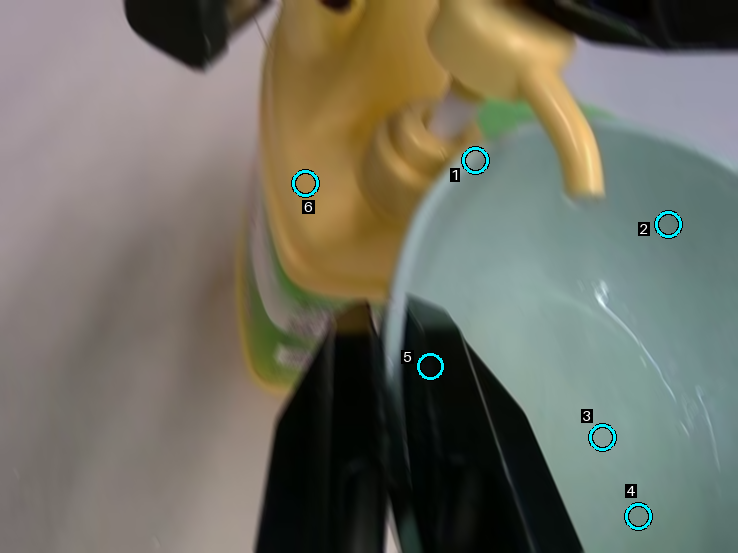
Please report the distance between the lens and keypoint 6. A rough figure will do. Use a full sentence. In this image, the depth of keypoint 6 is roughly 5 inches.
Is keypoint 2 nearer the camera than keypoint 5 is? no
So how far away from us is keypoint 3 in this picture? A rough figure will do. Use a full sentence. The depth of keypoint 3 is 5 inches.
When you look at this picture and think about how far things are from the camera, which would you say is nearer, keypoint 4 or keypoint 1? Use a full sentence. Looking at keypoint 4 and keypoint 1, what sits nearer the lens is keypoint 1.
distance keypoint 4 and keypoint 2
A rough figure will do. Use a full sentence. Keypoint 2 lies at a distance from keypoint 4 of about 3 inches.
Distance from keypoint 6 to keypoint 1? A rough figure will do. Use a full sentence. Between keypoint 1 and keypoint 6, the distance is 2 inches.
